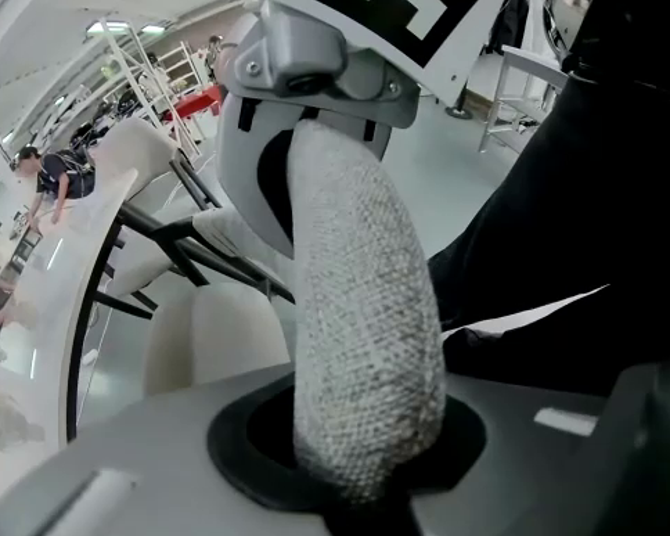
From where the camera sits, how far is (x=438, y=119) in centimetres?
156.3

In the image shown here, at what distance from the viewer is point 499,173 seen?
114.3cm

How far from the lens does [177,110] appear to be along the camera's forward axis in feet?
5.982

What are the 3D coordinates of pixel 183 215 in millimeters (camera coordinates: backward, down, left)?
(-663, -189, 562)

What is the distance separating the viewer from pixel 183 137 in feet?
6.448

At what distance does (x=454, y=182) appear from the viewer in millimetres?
1157

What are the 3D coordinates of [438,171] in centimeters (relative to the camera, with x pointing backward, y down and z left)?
(-122.2, -64.6, -69.0)

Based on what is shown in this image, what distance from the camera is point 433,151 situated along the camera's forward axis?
1330 millimetres

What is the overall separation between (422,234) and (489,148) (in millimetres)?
1113

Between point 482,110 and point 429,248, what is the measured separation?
2.026 m

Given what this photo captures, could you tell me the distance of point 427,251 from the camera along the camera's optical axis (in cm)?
99.2

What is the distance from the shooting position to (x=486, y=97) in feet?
5.028

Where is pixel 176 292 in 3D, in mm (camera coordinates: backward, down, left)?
(-1069, 157, 936)

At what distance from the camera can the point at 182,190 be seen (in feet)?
5.287
